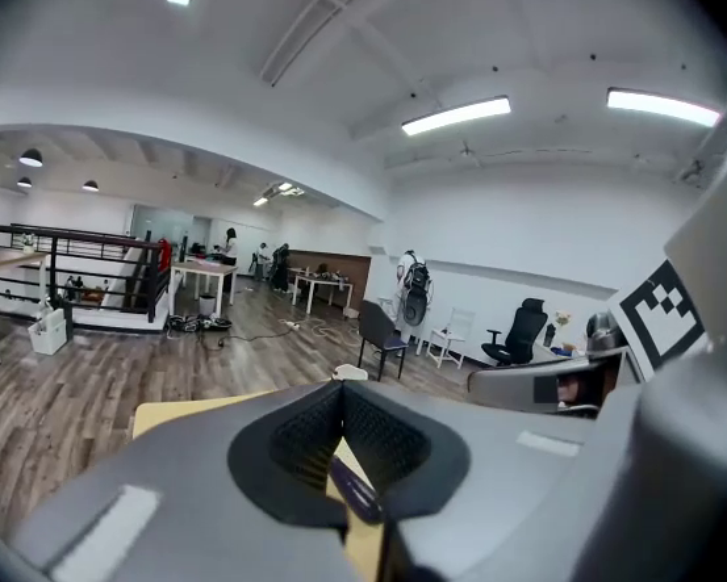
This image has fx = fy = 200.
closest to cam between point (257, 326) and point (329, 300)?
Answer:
point (257, 326)
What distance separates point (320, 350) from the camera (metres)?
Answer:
2.5 m
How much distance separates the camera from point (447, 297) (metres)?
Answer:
3.4 m
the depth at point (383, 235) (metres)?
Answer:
4.1 m
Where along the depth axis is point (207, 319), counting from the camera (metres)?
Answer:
2.1 m
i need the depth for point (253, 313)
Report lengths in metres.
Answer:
3.3 m
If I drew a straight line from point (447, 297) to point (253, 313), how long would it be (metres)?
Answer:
3.5 m
